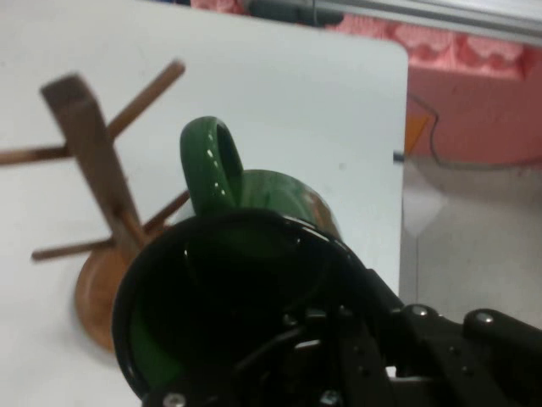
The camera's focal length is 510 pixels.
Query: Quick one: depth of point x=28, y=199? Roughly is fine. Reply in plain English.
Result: Maybe 58 cm.
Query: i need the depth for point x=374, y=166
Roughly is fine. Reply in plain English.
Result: The camera is 64 cm from point x=374, y=166.
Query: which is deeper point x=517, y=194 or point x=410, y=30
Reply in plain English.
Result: Point x=517, y=194, I'd say.
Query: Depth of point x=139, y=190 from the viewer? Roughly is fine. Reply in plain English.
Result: It's 59 cm away.
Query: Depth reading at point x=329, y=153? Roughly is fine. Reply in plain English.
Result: 64 cm.
